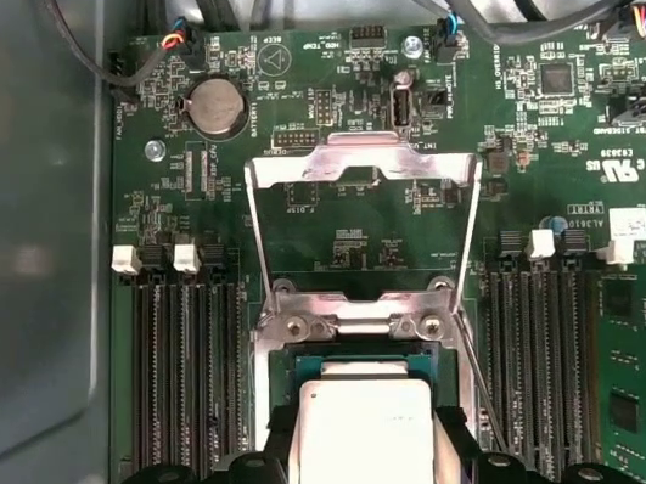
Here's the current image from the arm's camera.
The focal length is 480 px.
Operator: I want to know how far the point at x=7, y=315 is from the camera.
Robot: 129 mm
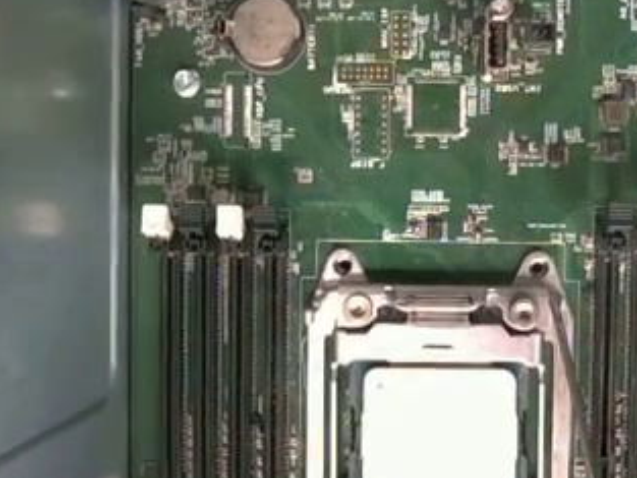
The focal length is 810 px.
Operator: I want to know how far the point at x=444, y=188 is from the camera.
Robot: 229 mm
